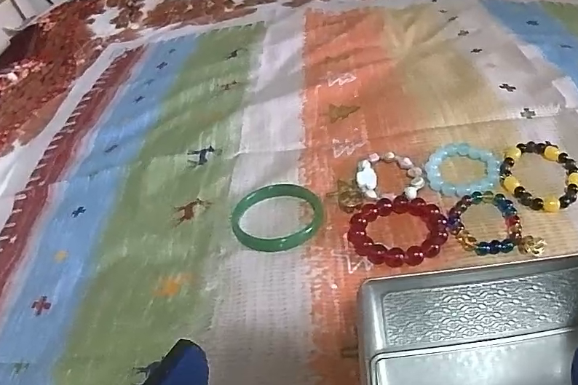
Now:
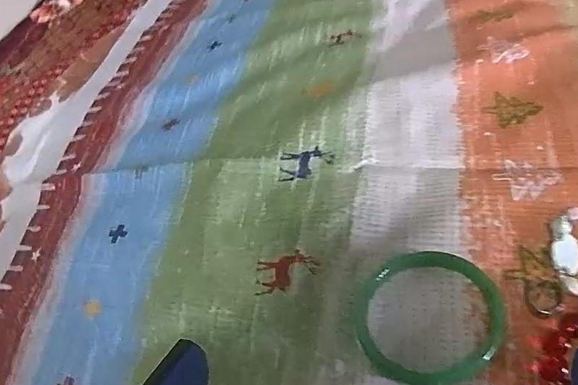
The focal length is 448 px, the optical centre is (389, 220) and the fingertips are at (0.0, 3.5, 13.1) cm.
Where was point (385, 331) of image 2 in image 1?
[251, 228]
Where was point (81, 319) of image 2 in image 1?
[51, 265]
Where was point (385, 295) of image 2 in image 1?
[251, 211]
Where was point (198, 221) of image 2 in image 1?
[134, 195]
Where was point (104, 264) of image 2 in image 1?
[68, 230]
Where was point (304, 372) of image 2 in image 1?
[201, 259]
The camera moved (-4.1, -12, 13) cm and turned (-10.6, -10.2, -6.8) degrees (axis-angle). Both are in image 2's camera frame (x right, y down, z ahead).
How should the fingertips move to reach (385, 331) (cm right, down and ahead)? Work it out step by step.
Match in image 1: (251, 228)
Lens distortion: small
Without the rotation = (251, 228) rotated by (10.6, 10.2, 6.8) degrees = (338, 134)
Parallax in y = 134 - 331 = -197 px
Pixels from centre = 134 - 220 = -86 px
Depth = (focal length * move down - pixels from centre * move ahead) / parallax = (448 * (-12) - (-86) * 13) / (-197) = (-5376 - (-1118)) / (-197) = -4258 / (-197) = 21.6 cm
Right of the camera = (x - centre x) * depth / focal length = (385 - 389) * 21.6 / 448 = -0.2 cm
Down from the camera = (y - centre y) * depth / focal length = (331 - 220) * 21.6 / 448 = 5.4 cm
From the fingertips = (right, down, depth) - fingertips = (-0.2, 5.4, 21.6) - (0.0, 3.5, 13.1) = (-0.2, 1.9, 8.5) cm
Between the fingers? no
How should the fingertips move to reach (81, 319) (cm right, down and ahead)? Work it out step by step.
Match in image 1: (51, 265)
Lens distortion: too large to triangulate
Depth by eye ≈ 23.2 cm
Right of the camera ≈ -19.8 cm
Down from the camera ≈ 6.3 cm
From the fingertips = (right, down, depth) - fingertips = (-19.8, 6.3, 23.2) - (0.0, 3.5, 13.1) = (-19.8, 2.8, 10.1) cm
Between the fingers? no
